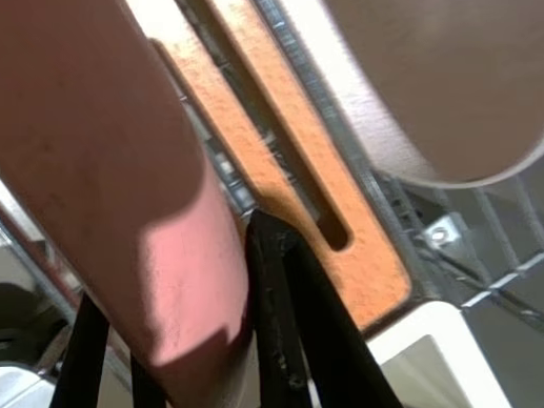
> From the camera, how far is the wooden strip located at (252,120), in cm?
20.0 centimetres
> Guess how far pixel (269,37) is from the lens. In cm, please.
19.4 centimetres
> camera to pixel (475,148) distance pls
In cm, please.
20.1 centimetres
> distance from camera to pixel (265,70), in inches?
7.7 inches
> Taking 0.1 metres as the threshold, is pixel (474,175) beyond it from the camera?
yes
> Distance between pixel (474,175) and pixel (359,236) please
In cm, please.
3.5 centimetres
